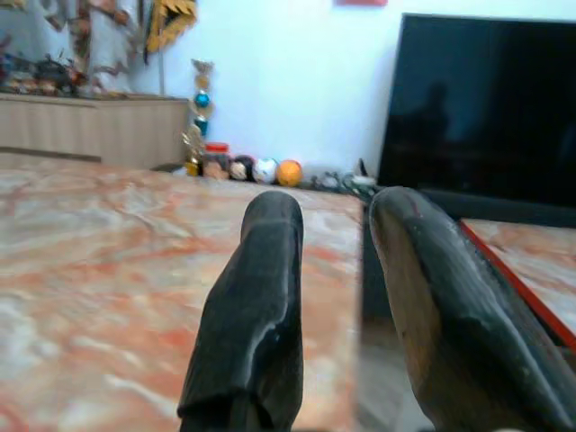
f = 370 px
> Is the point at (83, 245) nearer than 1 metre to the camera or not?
Yes
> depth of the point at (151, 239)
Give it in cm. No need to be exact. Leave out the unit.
55
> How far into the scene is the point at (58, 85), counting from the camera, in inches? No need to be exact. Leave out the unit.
45
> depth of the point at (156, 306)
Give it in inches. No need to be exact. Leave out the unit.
15
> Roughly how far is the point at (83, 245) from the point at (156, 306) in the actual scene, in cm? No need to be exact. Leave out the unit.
21
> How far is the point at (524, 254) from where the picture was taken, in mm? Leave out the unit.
622
